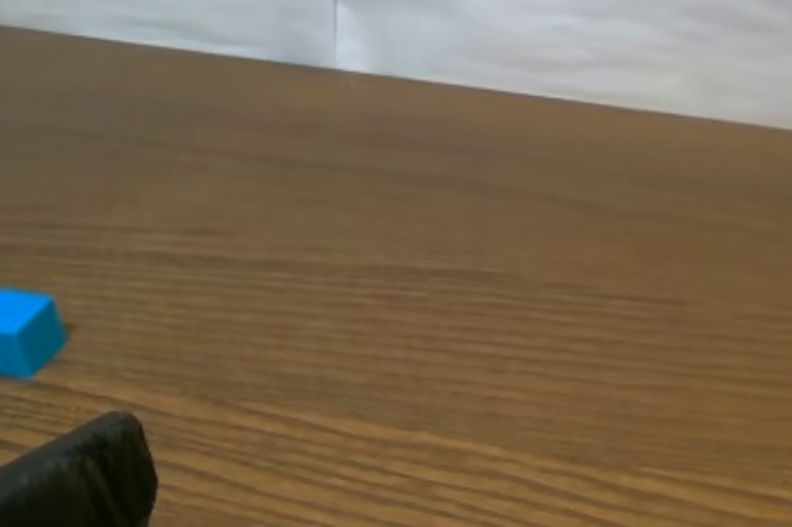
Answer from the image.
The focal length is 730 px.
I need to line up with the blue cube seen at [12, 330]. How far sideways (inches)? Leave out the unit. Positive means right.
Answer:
-8.4
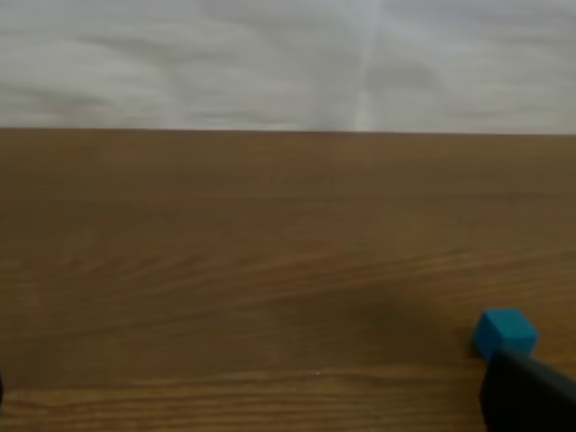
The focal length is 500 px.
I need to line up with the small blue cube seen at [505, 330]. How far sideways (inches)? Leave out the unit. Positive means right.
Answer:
6.4
